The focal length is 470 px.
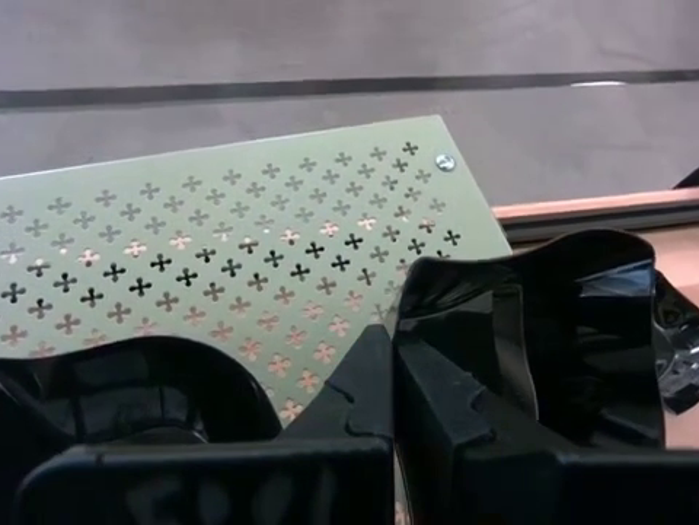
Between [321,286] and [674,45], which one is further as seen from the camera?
[674,45]

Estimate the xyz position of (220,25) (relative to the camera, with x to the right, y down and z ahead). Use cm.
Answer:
(-48.9, -89.6, 178.5)

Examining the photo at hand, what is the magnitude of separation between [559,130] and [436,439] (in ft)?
6.420

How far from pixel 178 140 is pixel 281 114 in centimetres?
35.1

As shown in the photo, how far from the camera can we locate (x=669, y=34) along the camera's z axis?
2.229 m

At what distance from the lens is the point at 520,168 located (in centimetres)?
165.4

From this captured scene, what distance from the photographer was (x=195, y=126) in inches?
59.93

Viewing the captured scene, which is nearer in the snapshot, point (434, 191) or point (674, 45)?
point (434, 191)

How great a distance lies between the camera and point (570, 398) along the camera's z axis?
0.131 meters

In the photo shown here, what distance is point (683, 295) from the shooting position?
35.2 centimetres

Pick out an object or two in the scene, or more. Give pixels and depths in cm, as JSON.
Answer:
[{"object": "glossy black angular mini plate", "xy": [580, 339], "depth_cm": 13.3}]

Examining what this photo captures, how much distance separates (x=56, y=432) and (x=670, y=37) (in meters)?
2.865

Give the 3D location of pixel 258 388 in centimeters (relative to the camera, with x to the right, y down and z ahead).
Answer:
(-2.7, 3.8, 14.1)

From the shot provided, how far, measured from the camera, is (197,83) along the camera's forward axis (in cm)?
161.5

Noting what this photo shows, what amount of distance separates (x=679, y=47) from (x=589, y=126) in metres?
0.862

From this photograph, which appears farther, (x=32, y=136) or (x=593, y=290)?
(x=32, y=136)

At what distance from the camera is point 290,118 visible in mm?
1600

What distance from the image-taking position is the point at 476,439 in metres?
0.060
